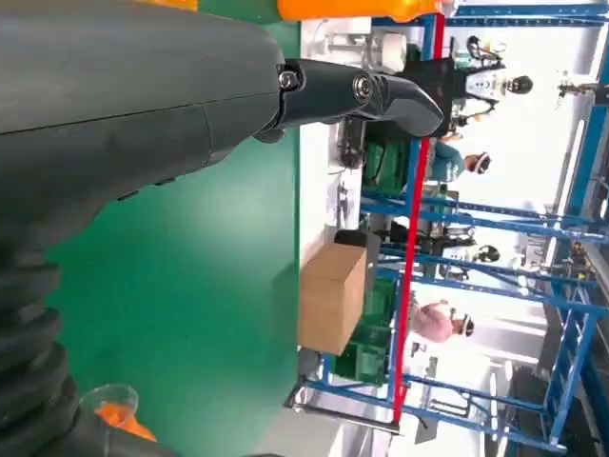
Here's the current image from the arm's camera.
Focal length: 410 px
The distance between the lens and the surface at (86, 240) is 40 cm.
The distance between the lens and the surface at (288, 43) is 76 cm.
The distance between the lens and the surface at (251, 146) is 69 cm.
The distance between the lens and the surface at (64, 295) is 39 cm.
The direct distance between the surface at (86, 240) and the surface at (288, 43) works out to 53 cm.
